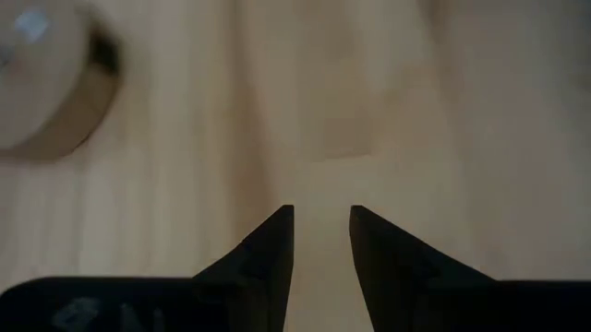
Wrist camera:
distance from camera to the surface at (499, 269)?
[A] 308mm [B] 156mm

B

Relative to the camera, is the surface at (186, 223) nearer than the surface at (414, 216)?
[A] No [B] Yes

A

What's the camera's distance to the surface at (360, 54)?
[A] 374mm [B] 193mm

B

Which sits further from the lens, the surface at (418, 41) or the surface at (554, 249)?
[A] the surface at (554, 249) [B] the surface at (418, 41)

B

